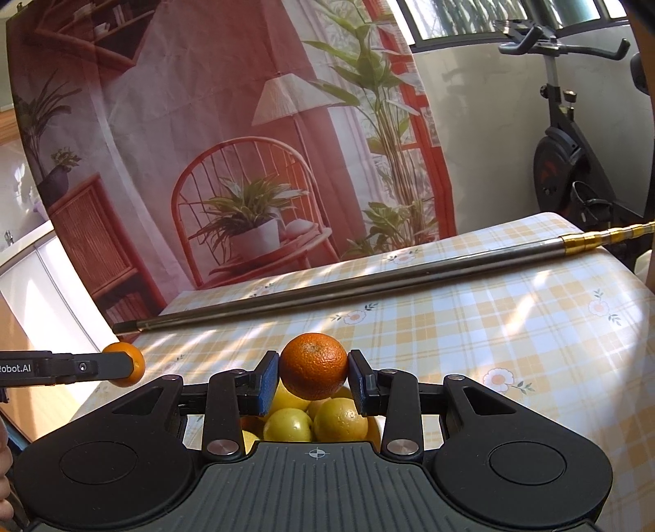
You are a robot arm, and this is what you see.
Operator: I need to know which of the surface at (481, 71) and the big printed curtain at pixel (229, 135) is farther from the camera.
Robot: the surface at (481, 71)
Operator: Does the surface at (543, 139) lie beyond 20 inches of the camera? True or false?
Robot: true
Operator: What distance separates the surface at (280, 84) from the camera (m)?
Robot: 0.695 metres
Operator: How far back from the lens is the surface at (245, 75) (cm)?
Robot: 65.8 centimetres
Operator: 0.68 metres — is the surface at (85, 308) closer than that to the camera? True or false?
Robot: false
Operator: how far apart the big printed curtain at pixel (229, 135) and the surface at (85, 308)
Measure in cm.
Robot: 104.5 centimetres
